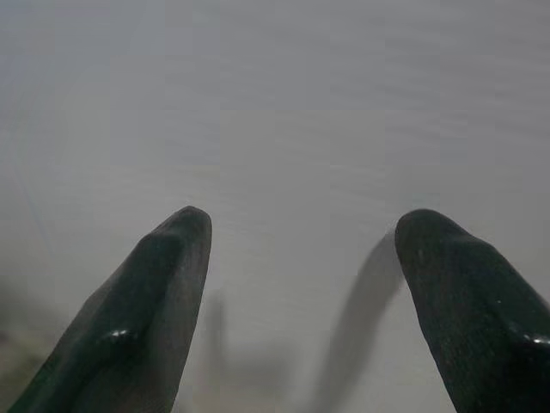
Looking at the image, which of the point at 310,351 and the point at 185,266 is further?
the point at 310,351

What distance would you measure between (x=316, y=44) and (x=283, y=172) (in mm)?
43

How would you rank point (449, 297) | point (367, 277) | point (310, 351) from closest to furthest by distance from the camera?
point (449, 297) < point (367, 277) < point (310, 351)

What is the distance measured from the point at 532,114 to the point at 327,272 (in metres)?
0.084

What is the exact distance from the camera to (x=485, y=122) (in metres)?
0.088

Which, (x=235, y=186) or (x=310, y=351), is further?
(x=310, y=351)

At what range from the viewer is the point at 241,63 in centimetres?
10.4

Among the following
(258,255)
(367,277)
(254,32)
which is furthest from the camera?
(258,255)

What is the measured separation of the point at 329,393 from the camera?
0.670 feet

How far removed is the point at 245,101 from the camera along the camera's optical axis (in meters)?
0.111

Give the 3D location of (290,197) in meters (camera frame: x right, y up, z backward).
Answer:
(0.005, 0.002, -0.124)

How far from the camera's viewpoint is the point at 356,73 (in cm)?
9.3

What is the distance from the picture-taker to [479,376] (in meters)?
0.062

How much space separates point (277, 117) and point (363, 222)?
0.045 m

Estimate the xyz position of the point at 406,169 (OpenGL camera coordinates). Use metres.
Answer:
(0.039, 0.010, -0.101)

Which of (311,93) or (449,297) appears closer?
(449,297)

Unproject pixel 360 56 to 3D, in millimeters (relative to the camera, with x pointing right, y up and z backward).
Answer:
(23, 39, -91)

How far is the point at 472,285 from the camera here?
0.214ft

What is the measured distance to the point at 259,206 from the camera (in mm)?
133

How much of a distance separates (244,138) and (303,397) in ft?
0.604

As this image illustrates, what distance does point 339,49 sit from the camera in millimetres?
92

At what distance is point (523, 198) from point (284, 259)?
0.280ft

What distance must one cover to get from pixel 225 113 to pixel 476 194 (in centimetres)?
8.1
